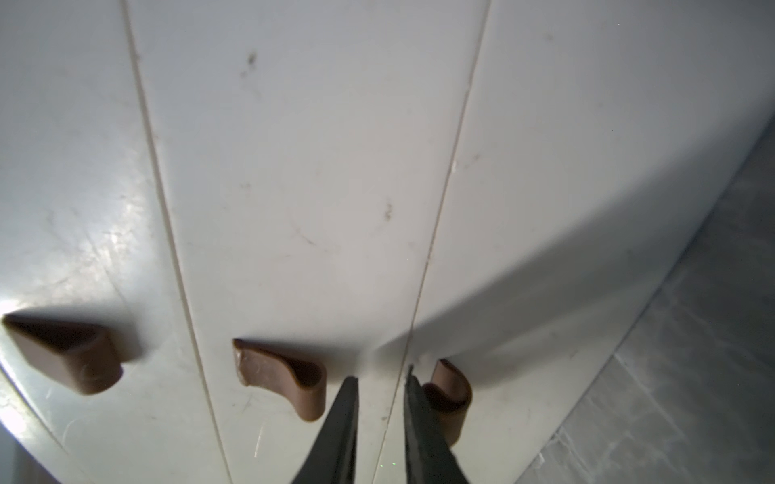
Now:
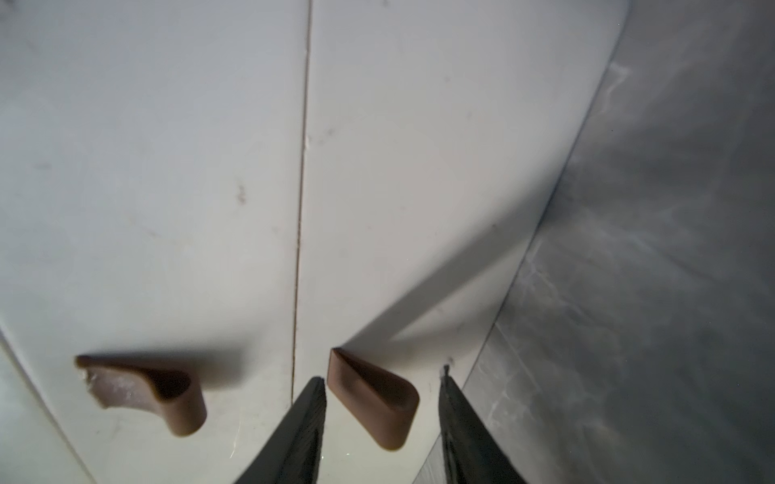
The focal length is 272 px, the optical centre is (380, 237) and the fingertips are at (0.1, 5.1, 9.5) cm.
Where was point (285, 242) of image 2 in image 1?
[417, 256]
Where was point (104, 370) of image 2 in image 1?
[254, 353]
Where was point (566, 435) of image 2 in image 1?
out of view
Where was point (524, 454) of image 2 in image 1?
out of view
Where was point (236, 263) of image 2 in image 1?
[371, 272]
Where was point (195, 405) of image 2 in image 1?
[322, 395]
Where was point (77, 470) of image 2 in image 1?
[212, 434]
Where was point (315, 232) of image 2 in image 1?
[444, 248]
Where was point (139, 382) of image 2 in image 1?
[279, 368]
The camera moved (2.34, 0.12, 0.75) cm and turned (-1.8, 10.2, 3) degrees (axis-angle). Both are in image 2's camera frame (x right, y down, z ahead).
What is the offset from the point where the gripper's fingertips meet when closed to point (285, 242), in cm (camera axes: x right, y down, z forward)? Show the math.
Same point in image 1: (417, 256)
Lens distortion: small
Corrected for the turn = (417, 256) rotated by (1.8, -10.2, -3) degrees = (369, 247)
Shift in x = 369 - 285 = 84 px
Pixels from centre = 369 - 380 = -11 px
Depth = (focal length * move right - pixels from centre * move ahead) / shift = (272 * 2.34 - (-11) * 0.75) / 84 = (636.48 - (-8.25)) / 84 = 644.73 / 84 = 7.7 cm
Right of the camera = (x - centre x) * depth / focal length = (285 - 380) * 7.7 / 272 = -2.7 cm
Down from the camera = (y - centre y) * depth / focal length = (242 - 237) * 7.7 / 272 = 0.1 cm
From the fingertips = (right, down, depth) - fingertips = (-2.7, 0.1, 7.7) - (0.1, 5.1, 9.5) = (-2.8, -5.0, -1.8) cm
Between the fingers? no
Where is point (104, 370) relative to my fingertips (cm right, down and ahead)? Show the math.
Same point in image 1: (254, 353)
Lens distortion: small
Corrected for the turn = (254, 353) rotated by (1.8, -10.2, -3) degrees = (199, 363)
Shift in x = 199 - 104 = 95 px
Pixels from centre = 199 - 380 = -181 px
Depth = (focal length * move right - pixels from centre * move ahead) / shift = (272 * 2.34 - (-181) * 0.75) / 95 = (636.48 - (-135.75)) / 95 = 772.23 / 95 = 8.1 cm
Right of the camera ≈ -8.3 cm
Down from the camera ≈ 3.7 cm
From the fingertips = (right, down, depth) - fingertips = (-8.3, 3.7, 8.1) - (0.1, 5.1, 9.5) = (-8.4, -1.4, -1.4) cm
Between the fingers? no
